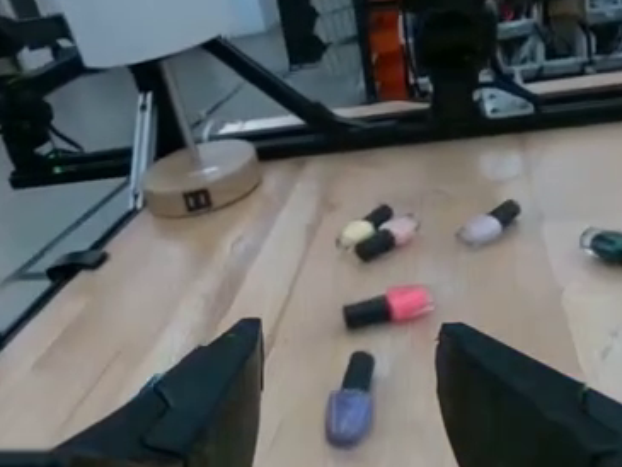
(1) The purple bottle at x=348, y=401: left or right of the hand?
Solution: From the hand's current position, the purple bottle at x=348, y=401 is to the right.
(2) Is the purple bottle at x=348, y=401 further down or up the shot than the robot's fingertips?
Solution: In the shot, the purple bottle at x=348, y=401 appears further down.
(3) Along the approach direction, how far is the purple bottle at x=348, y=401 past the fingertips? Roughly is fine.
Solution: The remaining forward travel before the fingers are even with the purple bottle at x=348, y=401 is 15 cm.
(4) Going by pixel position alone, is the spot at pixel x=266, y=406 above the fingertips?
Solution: No.
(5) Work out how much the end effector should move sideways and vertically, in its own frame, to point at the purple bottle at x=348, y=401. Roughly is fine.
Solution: Aligning the claw with the purple bottle at x=348, y=401 in gripper coordinates takes 2 cm right and 13 cm down.
